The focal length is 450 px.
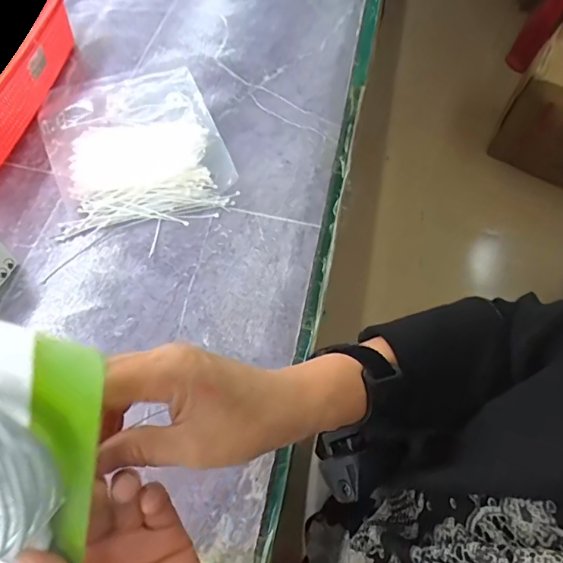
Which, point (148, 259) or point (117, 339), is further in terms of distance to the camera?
point (148, 259)

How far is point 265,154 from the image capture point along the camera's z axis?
1.817 feet

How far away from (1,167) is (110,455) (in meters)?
0.430

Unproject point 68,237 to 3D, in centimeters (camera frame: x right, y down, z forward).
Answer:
(-22.6, -4.7, 48.2)

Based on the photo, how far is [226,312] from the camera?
0.451 meters

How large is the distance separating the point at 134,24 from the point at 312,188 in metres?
0.404

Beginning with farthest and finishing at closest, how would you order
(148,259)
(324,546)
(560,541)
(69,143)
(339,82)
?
(339,82)
(69,143)
(148,259)
(324,546)
(560,541)

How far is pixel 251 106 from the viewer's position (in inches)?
23.79

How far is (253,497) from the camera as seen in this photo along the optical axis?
37.4 centimetres

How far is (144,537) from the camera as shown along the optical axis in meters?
0.261

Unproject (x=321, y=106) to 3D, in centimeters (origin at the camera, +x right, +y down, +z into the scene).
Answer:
(5.3, -23.1, 60.0)

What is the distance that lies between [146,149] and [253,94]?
17.8cm

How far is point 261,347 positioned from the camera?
0.435m

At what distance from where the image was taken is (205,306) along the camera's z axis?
0.452 metres

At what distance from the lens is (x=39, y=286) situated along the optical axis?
0.456 m

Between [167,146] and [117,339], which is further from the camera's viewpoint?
[167,146]

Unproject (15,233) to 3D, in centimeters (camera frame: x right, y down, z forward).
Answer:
(-28.2, -5.1, 48.1)

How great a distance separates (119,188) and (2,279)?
14.9 centimetres

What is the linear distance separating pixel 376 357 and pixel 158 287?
248mm

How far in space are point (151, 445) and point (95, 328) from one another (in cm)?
23.2

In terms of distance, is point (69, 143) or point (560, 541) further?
point (69, 143)

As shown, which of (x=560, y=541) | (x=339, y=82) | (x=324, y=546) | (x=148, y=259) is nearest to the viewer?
(x=560, y=541)

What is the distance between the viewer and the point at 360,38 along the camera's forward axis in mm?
686
